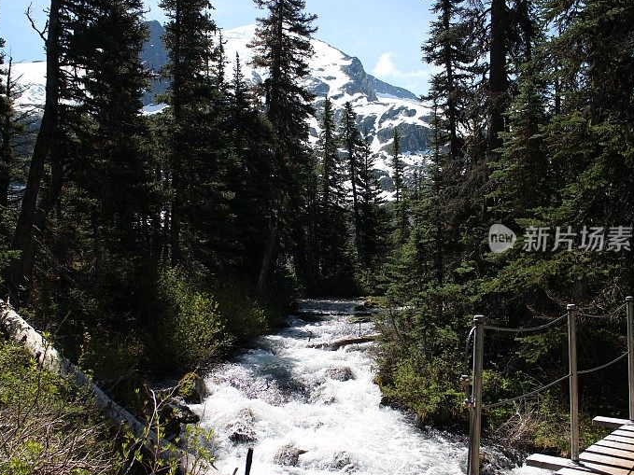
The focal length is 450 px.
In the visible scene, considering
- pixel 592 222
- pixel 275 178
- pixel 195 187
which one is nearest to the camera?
pixel 592 222

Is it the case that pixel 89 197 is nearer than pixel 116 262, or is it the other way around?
pixel 116 262

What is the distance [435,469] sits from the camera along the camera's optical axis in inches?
301

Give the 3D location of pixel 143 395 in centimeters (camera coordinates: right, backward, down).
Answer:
(-336, -883, 306)

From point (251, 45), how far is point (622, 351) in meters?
20.6

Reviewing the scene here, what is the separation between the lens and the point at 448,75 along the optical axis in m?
20.4

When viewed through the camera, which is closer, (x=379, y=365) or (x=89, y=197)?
(x=379, y=365)

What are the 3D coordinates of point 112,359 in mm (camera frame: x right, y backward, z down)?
(-4246, -9481, 2542)

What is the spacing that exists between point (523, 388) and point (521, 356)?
836mm

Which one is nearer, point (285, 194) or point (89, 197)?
point (89, 197)

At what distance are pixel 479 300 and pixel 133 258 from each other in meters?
9.46

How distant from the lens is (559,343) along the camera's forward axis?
9.28 m

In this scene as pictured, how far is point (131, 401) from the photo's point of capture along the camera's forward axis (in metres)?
8.43

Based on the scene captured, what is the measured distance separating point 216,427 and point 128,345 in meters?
3.18

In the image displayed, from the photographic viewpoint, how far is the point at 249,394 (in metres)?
10.8

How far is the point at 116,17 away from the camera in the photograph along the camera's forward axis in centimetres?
1416

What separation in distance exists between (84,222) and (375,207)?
3456cm

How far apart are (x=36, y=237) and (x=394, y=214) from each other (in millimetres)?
44146

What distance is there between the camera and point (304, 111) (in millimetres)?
23320

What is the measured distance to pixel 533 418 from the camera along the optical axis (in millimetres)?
8796

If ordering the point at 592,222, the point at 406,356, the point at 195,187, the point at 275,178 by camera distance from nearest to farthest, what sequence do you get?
the point at 592,222, the point at 406,356, the point at 195,187, the point at 275,178

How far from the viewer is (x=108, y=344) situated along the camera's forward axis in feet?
33.2

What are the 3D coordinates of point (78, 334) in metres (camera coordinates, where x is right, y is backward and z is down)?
(-5.48, -10.51, 2.24)
